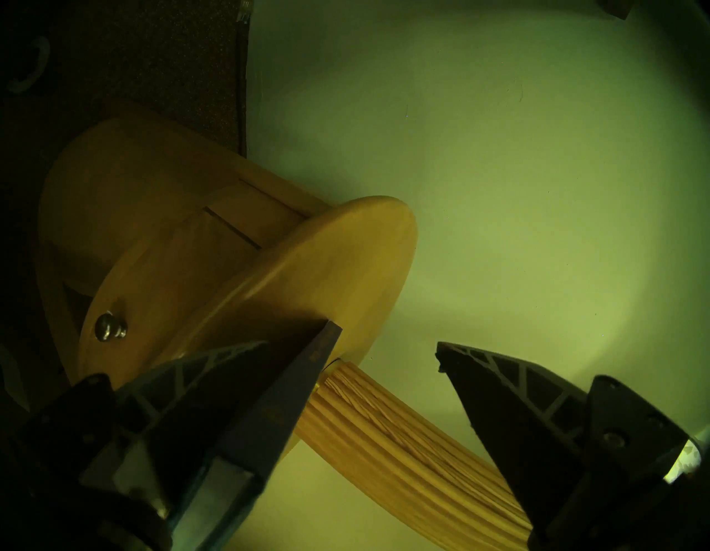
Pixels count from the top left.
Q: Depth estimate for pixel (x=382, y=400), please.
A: That's 32.5cm.
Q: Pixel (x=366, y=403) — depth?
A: The depth is 31.5cm.
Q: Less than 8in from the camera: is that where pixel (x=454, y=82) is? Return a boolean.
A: false
